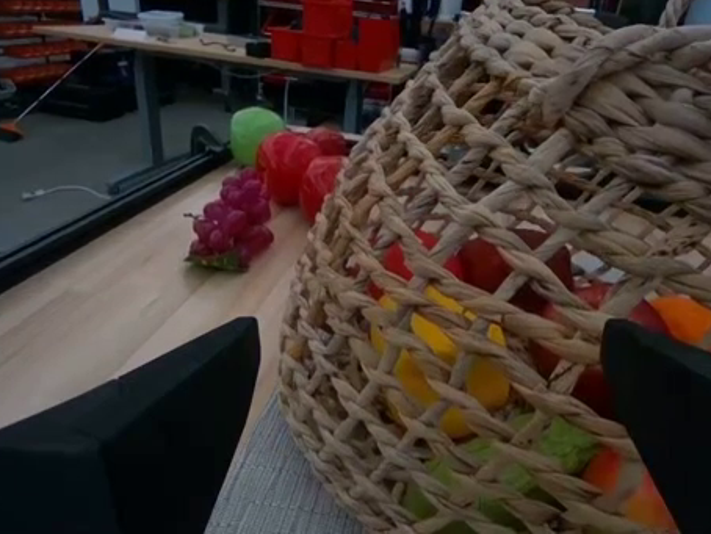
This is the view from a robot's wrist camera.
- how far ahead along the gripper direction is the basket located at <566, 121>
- 50 mm forward.
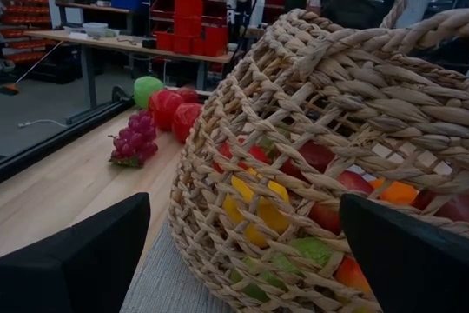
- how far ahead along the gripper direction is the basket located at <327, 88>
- 53 mm forward.
